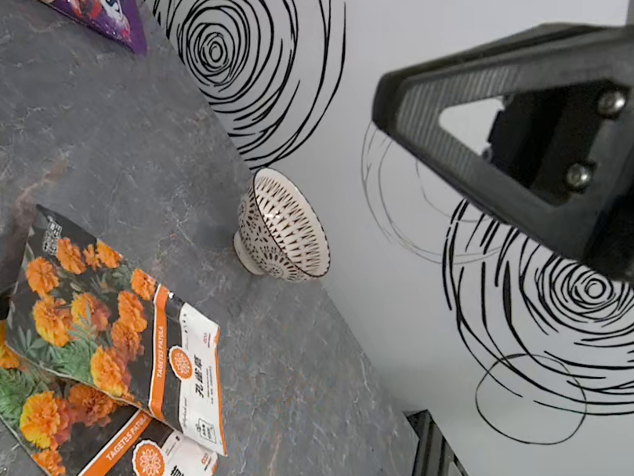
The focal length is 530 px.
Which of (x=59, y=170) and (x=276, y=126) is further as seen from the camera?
(x=276, y=126)

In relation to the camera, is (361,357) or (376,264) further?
(376,264)

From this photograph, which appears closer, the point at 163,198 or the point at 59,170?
the point at 59,170

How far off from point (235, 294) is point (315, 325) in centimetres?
13.0

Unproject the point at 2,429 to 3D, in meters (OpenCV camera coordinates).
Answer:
(-0.164, 0.093, 0.242)

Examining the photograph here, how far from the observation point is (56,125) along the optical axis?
39.3 cm

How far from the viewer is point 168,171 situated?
19.36 inches

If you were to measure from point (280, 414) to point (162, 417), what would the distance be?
15.0cm

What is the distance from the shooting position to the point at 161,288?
1.288ft

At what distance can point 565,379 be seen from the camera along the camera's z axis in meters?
0.664

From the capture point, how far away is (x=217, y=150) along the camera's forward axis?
0.588 metres

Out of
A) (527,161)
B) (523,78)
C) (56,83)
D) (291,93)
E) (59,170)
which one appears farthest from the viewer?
(291,93)

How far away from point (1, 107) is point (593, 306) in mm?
616

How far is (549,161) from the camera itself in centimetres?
19.9

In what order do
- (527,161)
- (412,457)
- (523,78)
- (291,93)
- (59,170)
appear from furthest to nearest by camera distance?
(291,93), (412,457), (59,170), (527,161), (523,78)

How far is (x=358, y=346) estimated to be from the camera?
645mm

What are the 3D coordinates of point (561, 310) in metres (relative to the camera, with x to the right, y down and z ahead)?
(0.269, 0.081, 0.647)

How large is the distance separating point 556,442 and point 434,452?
0.146 metres

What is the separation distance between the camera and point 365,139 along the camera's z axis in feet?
2.158

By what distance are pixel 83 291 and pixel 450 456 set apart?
56.0cm

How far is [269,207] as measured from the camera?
56.1 centimetres

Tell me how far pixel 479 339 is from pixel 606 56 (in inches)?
21.23

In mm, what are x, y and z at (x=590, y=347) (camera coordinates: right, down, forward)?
(302, 121, 649)
